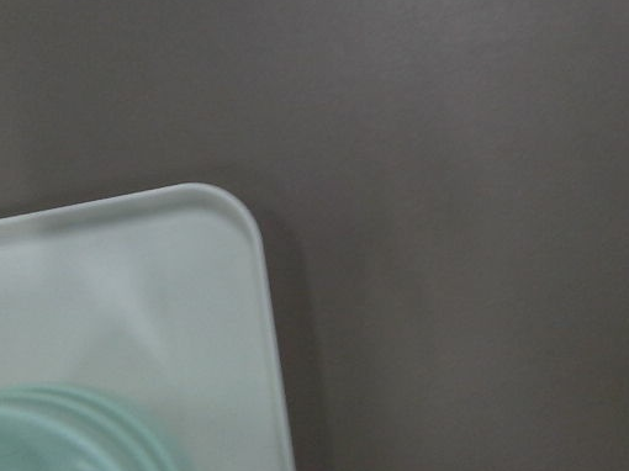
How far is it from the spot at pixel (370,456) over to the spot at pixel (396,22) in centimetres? 20.5
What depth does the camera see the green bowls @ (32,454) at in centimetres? 26.1
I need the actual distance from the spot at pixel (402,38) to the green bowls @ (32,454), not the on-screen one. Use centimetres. 25.8
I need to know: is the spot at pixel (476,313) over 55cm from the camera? no
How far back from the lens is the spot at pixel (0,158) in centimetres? 29.3
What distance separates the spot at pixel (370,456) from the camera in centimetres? 26.6
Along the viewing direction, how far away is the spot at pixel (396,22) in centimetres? 27.2
